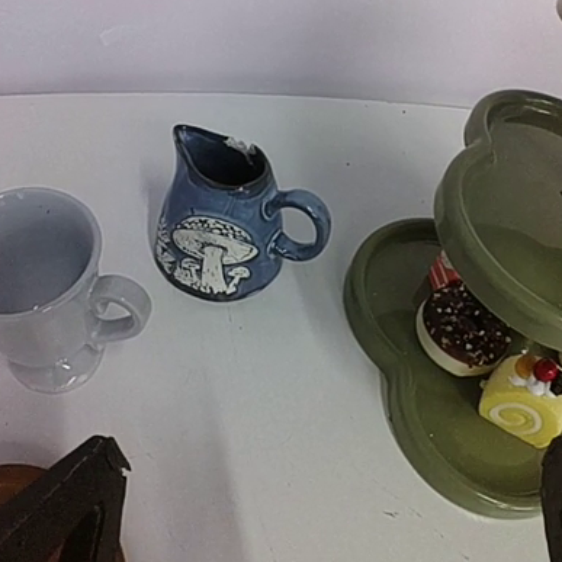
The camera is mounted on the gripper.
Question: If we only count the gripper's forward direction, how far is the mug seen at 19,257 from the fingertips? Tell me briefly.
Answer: Roughly 14.4 cm.

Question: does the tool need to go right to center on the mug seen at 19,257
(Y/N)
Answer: N

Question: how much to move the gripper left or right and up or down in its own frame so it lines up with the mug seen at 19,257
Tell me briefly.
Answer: Shift 17.7 cm left and 3.5 cm down.

